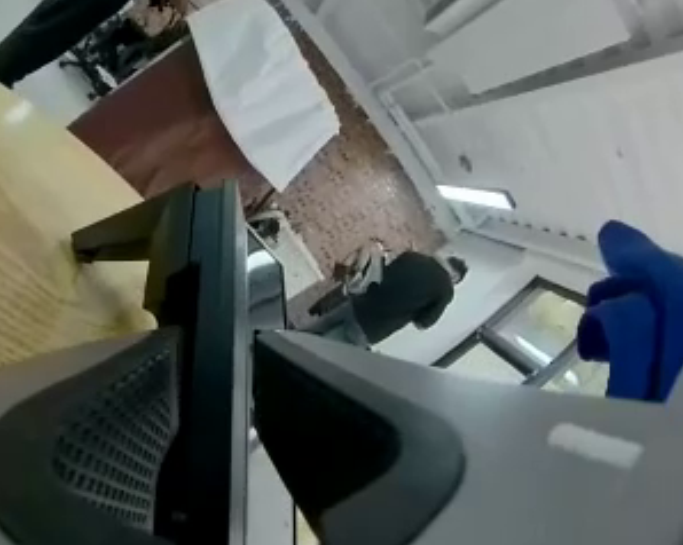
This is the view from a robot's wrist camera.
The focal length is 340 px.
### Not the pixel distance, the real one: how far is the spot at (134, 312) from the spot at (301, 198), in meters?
4.19

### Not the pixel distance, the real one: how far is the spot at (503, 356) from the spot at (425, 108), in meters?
2.61

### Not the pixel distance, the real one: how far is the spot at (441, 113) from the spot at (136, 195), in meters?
3.81

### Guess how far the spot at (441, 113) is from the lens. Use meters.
3.55

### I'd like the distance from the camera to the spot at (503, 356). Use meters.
3.48

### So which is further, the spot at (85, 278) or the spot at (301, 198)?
spot at (301, 198)

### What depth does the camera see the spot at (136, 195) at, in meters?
0.32

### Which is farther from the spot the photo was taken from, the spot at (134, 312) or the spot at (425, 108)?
spot at (425, 108)

